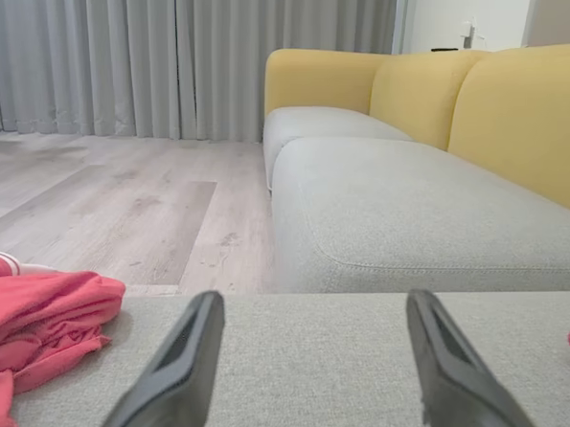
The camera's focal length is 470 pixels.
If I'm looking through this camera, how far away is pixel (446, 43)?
The camera is 100.9 inches from pixel (446, 43).

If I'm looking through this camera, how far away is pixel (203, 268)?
The camera is 55.5 inches from pixel (203, 268).

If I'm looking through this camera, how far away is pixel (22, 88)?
The camera is 139.5 inches from pixel (22, 88).

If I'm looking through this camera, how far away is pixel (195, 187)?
The camera is 90.7 inches from pixel (195, 187).

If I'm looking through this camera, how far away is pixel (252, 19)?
The camera is 139.4 inches from pixel (252, 19).

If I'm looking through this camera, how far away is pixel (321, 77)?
The camera is 111.5 inches from pixel (321, 77).

